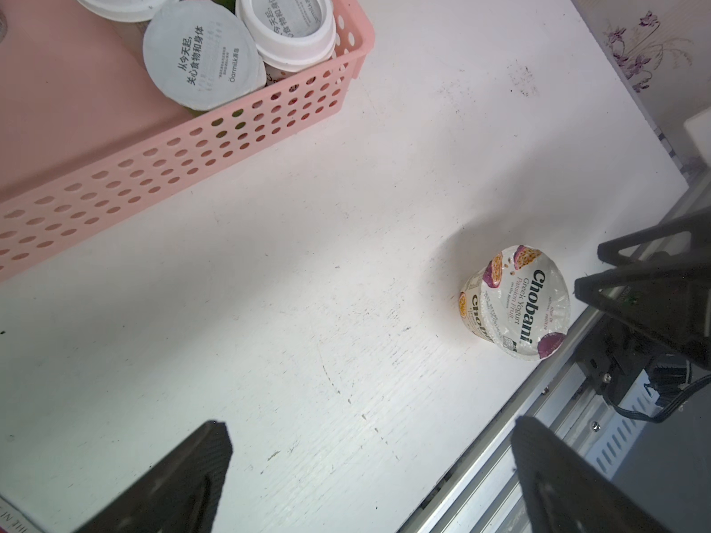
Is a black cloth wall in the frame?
No.

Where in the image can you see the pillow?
Not in frame.

